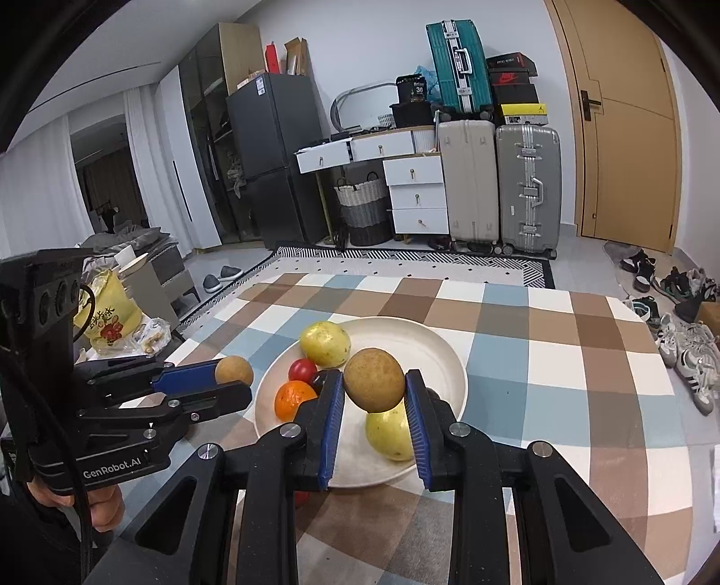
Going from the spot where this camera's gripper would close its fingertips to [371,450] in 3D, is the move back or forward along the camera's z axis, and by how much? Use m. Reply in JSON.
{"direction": "forward", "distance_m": 0.094}

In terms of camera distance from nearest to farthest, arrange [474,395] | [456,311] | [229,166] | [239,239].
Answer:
[474,395], [456,311], [229,166], [239,239]

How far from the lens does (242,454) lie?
2.56 inches

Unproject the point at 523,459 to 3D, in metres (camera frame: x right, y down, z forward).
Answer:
(0.043, 0.042, 0.062)

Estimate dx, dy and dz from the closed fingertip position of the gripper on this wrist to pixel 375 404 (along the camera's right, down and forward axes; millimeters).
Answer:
(0, 4, -15)

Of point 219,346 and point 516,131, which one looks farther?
point 516,131

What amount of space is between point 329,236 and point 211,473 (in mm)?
2376

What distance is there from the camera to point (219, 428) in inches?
10.29

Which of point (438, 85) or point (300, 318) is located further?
point (438, 85)

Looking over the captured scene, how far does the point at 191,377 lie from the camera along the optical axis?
151 millimetres

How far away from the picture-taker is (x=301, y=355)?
1.068 feet

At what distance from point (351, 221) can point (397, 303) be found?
5.748ft

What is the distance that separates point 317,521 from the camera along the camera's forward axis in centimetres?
17.2

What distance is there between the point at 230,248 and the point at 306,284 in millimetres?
2911

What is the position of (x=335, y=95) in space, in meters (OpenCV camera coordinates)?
(-0.331, -1.910, 1.873)

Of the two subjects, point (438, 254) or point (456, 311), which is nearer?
point (456, 311)

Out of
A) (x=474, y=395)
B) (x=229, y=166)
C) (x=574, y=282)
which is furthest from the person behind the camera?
(x=229, y=166)

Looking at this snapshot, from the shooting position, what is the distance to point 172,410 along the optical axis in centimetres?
9.8

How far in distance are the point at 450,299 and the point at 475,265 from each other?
133.2cm

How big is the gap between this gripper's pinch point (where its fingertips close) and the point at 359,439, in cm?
13.4

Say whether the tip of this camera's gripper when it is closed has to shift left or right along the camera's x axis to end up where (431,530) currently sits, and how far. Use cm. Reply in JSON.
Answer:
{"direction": "right", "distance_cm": 4.3}

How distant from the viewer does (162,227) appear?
2.77m

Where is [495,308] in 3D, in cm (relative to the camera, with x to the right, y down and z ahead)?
(17.5, -0.4, 37.1)

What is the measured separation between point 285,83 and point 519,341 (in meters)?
2.51

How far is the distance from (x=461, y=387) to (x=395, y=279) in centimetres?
28.4

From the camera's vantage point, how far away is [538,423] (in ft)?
0.69

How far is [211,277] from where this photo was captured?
6.581ft
